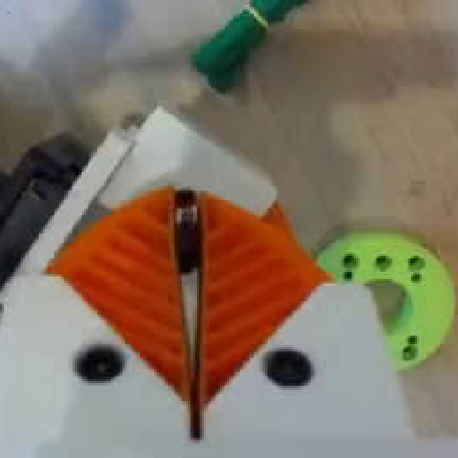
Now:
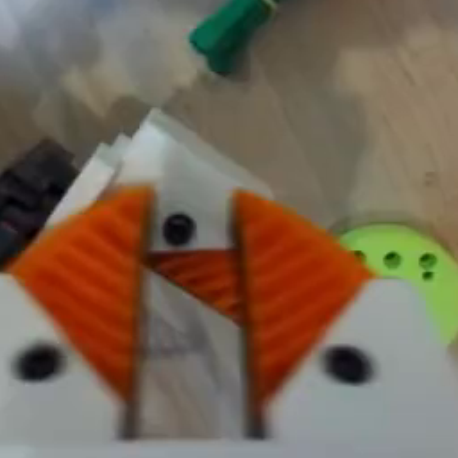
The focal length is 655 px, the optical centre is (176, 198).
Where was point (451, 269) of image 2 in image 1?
[439, 271]
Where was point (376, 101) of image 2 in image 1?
[364, 115]
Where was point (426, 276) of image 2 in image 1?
[415, 278]
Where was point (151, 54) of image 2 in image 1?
[156, 74]
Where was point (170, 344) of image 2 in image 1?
hidden
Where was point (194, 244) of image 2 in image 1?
moved
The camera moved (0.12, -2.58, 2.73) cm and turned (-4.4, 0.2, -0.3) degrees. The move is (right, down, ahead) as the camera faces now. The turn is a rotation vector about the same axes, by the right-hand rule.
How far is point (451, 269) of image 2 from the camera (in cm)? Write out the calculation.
Same point in image 1: (439, 271)
Lens distortion: small
Corrected for the turn = (439, 271) rotated by (4.4, -0.2, 0.3) degrees = (435, 222)
Parallax in y = 222 - 269 = -47 px
Pixels from centre = 222 - 198 = 24 px
Depth = (focal length × move down - pixels from centre × move ahead) / parallax = (655 × (-2.58) - 24 × 2.73) / (-47) = (-1689.9 - 65.52) / (-47) = -1755.42 / (-47) = 37.3 cm
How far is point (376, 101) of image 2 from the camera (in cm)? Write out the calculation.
Same point in image 1: (364, 115)
Lens distortion: small
Corrected for the turn = (364, 115) rotated by (4.4, -0.2, 0.3) degrees = (364, 64)
Parallax in y = 64 - 101 = -37 px
Pixels from centre = 64 - 198 = -134 px
Depth = (focal length × move down - pixels from centre × move ahead) / parallax = (655 × (-2.58) - (-134) × 2.73) / (-37) = (-1689.9 - (-365.82)) / (-37) = -1324.08 / (-37) = 35.8 cm
